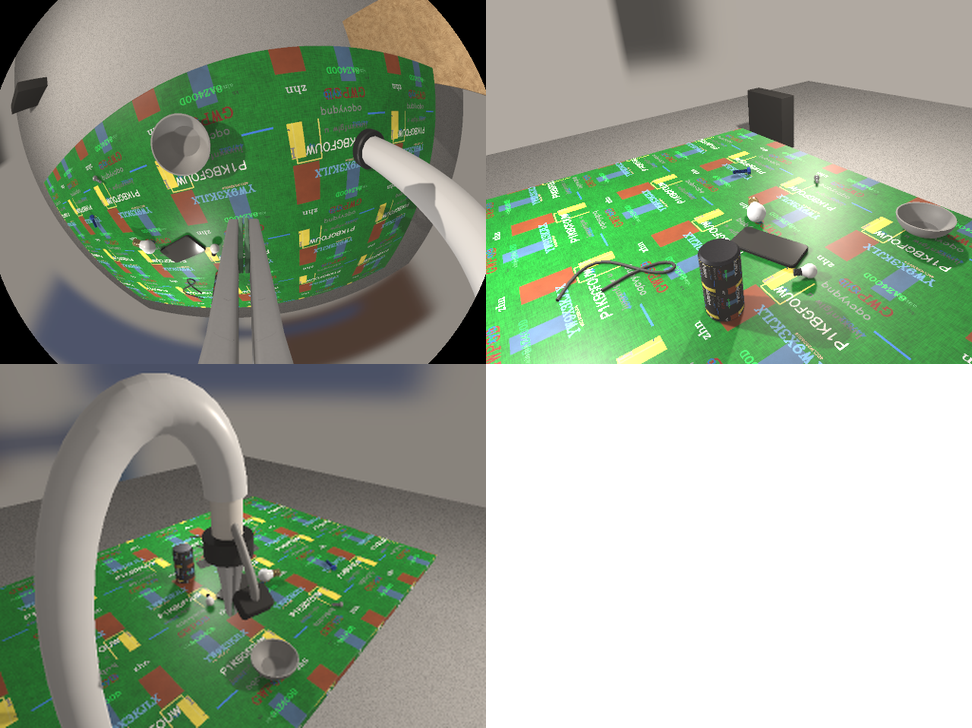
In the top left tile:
Question: please estimate depth for the surface at (184,204)
Answer: I'd say 35.4 cm.

Question: Estimate the depth separation of the bulb seen at (214,249) relative to the bowl seen at (181,144).
Answer: Estimated 11.1 cm.

Question: How far into the scene is the surface at (63,178), counting from the camera?
Answer: The surface at (63,178) sits about 32.6 cm away.

